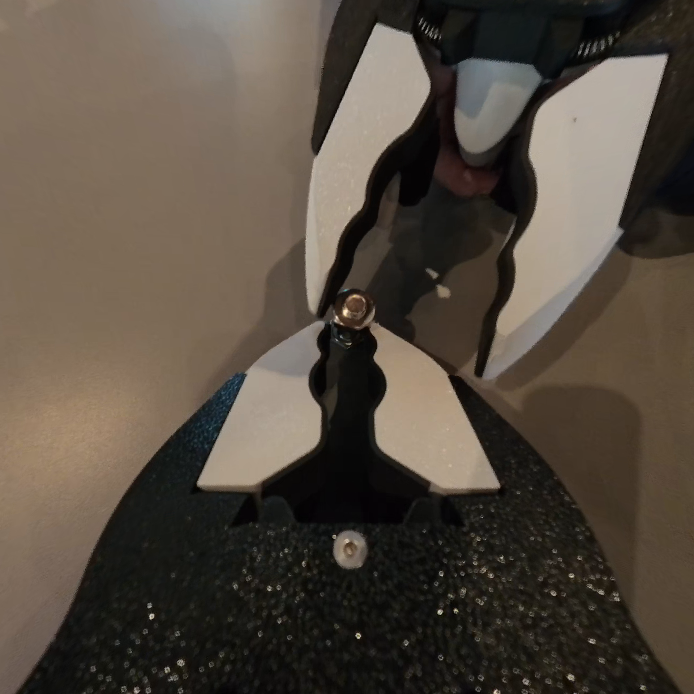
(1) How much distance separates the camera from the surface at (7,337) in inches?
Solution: Roughly 5.3 inches.
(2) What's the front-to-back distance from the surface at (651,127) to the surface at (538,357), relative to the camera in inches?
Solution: Something like 3.1 inches.
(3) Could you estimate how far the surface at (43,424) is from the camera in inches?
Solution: Roughly 4.9 inches from the viewpoint.
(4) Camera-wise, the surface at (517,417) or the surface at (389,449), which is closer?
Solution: The surface at (389,449) is nearer the lens.
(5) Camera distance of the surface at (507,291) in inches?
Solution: Depth: 3.6 inches.
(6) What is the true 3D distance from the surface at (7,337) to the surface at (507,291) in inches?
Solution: ~8.3 inches
